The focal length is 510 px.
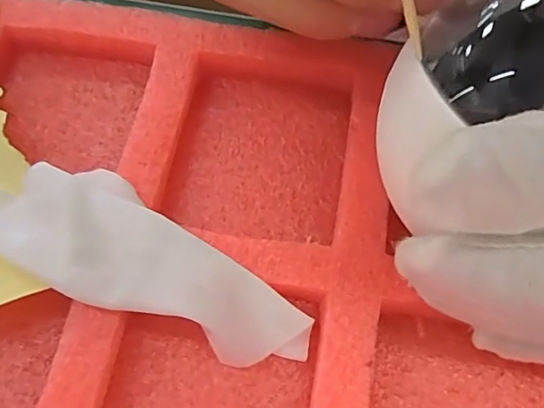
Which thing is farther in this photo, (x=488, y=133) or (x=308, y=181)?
(x=308, y=181)

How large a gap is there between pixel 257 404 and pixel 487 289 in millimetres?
68

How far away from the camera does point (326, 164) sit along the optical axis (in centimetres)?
17.1

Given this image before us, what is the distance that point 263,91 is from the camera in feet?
0.607

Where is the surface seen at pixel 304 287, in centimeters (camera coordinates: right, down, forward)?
(0.9, 2.4, 14.0)

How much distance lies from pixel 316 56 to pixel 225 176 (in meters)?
0.049

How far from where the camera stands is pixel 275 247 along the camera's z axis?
0.481 feet

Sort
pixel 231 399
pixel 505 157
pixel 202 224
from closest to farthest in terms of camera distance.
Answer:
pixel 505 157
pixel 231 399
pixel 202 224

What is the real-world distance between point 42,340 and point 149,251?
0.043 meters

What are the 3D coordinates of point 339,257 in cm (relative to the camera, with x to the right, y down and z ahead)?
(1.9, 1.6, 14.5)

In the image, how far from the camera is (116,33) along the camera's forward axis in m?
0.185

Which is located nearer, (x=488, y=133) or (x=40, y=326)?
(x=488, y=133)

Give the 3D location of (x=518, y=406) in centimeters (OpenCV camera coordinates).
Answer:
(6.7, 5.6, 13.4)

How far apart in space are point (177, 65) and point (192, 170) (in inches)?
1.44

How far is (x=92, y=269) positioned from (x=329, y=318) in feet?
0.212

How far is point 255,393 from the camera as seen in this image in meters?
0.135

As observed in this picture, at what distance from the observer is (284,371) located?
0.138 meters

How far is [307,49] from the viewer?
17.6 cm

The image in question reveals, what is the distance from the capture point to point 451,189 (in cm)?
9.9

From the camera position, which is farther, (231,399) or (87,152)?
(87,152)

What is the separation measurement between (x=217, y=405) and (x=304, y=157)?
84 mm

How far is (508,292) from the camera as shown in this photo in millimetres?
101

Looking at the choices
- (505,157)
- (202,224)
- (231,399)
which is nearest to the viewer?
(505,157)
